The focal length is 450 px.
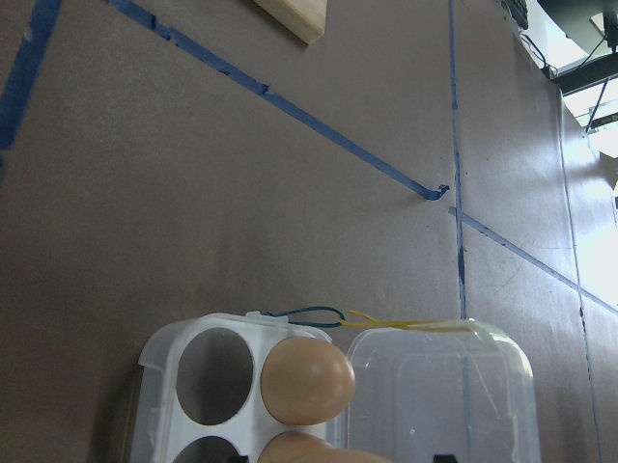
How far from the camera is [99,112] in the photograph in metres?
0.219

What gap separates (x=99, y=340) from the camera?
19.9 cm

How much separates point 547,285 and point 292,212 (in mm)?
492

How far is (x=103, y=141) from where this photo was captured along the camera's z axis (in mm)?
218

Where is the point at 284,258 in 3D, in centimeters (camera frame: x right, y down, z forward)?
(-1.6, 1.5, 28.8)

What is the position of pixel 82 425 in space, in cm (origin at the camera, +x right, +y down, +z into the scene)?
(-9.5, 8.1, 18.8)

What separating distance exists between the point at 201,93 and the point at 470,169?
361 millimetres

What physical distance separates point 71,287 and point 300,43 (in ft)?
0.799

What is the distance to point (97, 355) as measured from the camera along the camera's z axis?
197 mm

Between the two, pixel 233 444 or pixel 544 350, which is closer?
pixel 233 444

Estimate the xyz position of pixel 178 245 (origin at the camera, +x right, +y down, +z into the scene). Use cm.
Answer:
(-6.9, 0.6, 23.6)

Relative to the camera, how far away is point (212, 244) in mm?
251

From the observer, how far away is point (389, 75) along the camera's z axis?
0.430 meters

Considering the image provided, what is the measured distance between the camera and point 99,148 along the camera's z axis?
8.49 inches

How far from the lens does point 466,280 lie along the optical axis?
1.522 ft

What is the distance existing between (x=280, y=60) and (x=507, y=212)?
1.283ft

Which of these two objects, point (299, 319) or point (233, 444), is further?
point (299, 319)

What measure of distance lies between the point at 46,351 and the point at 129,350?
35mm

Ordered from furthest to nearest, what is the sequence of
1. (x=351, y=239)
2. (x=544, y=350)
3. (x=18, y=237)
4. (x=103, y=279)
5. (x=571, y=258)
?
1. (x=571, y=258)
2. (x=544, y=350)
3. (x=351, y=239)
4. (x=103, y=279)
5. (x=18, y=237)

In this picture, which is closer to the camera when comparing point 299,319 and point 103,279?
point 103,279

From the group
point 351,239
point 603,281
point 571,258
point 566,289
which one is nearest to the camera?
point 351,239

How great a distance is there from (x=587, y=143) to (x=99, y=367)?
1.127 metres

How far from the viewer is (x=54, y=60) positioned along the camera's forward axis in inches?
8.19
